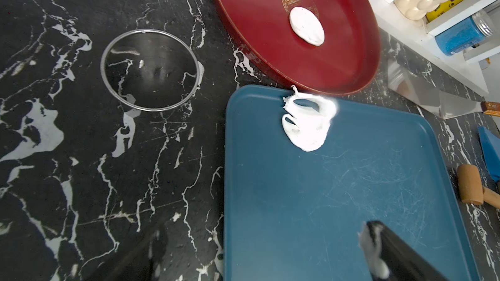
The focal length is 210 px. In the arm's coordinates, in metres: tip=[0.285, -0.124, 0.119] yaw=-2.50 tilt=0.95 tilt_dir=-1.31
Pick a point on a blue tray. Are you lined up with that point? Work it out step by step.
Blue tray: at (301, 199)
Going straight down, the gripper lands at: (209, 219)
Error right in the picture ≈ 0.096 m
Error up in the picture ≈ 0.015 m
Picture right, in the arm's axes = (cos(yaw), sin(yaw)) = (cos(-2.50), sin(-2.50)) = (-0.801, -0.598)
Picture up, in the arm's axes = (-sin(yaw), cos(yaw)) = (0.598, -0.801)
Move = error right × picture right + error up × picture up = 0.096 × (-0.801, -0.598) + 0.015 × (0.598, -0.801) = (-0.068, -0.069) m
Goal = tip + move = (0.285, -0.124) + (-0.068, -0.069) = (0.217, -0.193) m
Length of the move = √((-0.068)² + (-0.069)²) = 0.097 m
Lined up (within 0.02 m)? 0.097 ≥ 0.02, so no
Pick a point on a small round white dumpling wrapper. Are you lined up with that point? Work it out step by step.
Small round white dumpling wrapper: at (305, 24)
Going straight down, the gripper lands at: (209, 219)
Error right in the picture ≈ 0.120 m
Error up in the picture ≈ 0.249 m
Picture right, in the arm's axes = (cos(yaw), sin(yaw)) = (cos(-2.50), sin(-2.50)) = (-0.801, -0.598)
Picture up, in the arm's axes = (-sin(yaw), cos(yaw)) = (0.598, -0.801)
Move = error right × picture right + error up × picture up = 0.120 × (-0.801, -0.598) + 0.249 × (0.598, -0.801) = (0.053, -0.271) m
Goal = tip + move = (0.285, -0.124) + (0.053, -0.271) = (0.338, -0.395) m
Length of the move = √(0.053² + (-0.271)²) = 0.276 m
Lined up (within 0.02 m)? 0.276 ≥ 0.02, so no
